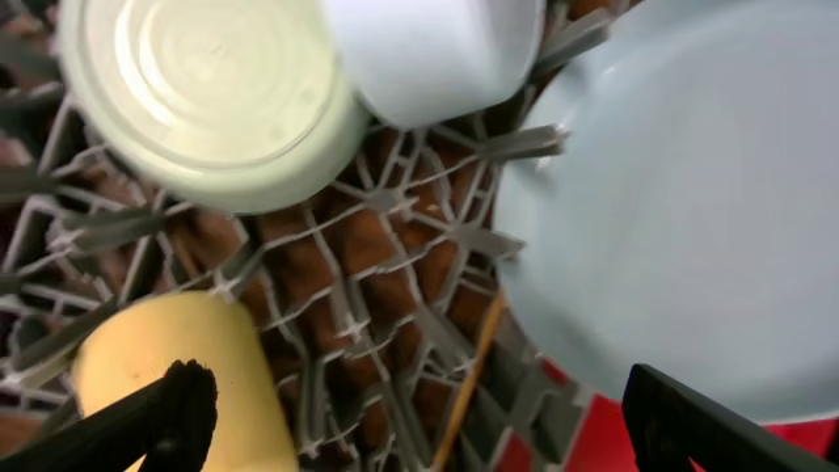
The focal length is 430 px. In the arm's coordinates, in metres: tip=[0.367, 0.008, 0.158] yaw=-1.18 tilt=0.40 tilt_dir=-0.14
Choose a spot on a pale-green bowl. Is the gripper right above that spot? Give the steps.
Pale-green bowl: at (209, 91)
Where the gripper would land: (360, 263)
Offset right in the picture ≈ -0.060 m
Offset up in the picture ≈ 0.078 m
Picture right, in the arm's axes = (cos(yaw), sin(yaw)) = (cos(-1.18), sin(-1.18)) = (0.381, -0.925)
Picture up, in the arm's axes = (-sin(yaw), cos(yaw)) = (0.925, 0.381)
Move = offset right · picture right + offset up · picture up = -0.060 · (0.381, -0.925) + 0.078 · (0.925, 0.381) = (0.049, 0.085) m
Goal = tip + move = (0.367, 0.008) + (0.049, 0.085) = (0.416, 0.093) m
Length of the move = √(0.049² + 0.085²) = 0.098 m
Lined up (within 0.02 m)? 0.098 ≥ 0.02, so no
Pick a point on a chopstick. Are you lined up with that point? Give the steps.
Chopstick: at (472, 374)
Where the gripper would land: (360, 263)
Offset right in the picture ≈ 0.068 m
Offset up in the picture ≈ -0.070 m
Picture right, in the arm's axes = (cos(yaw), sin(yaw)) = (cos(-1.18), sin(-1.18)) = (0.381, -0.925)
Picture up, in the arm's axes = (-sin(yaw), cos(yaw)) = (0.925, 0.381)
Move = offset right · picture right + offset up · picture up = 0.068 · (0.381, -0.925) + (-0.070) · (0.925, 0.381) = (-0.039, -0.090) m
Goal = tip + move = (0.367, 0.008) + (-0.039, -0.090) = (0.328, -0.082) m
Length of the move = √((-0.039)² + (-0.090)²) = 0.098 m
Lined up (within 0.02 m)? 0.098 ≥ 0.02, so no
